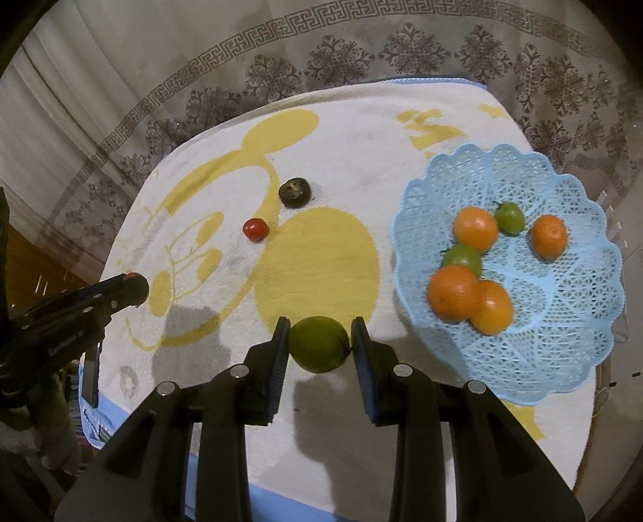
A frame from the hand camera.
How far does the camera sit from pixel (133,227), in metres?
0.422 m
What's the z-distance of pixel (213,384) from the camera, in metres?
0.070 m
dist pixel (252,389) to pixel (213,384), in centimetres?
1.3 cm
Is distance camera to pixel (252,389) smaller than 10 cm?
yes
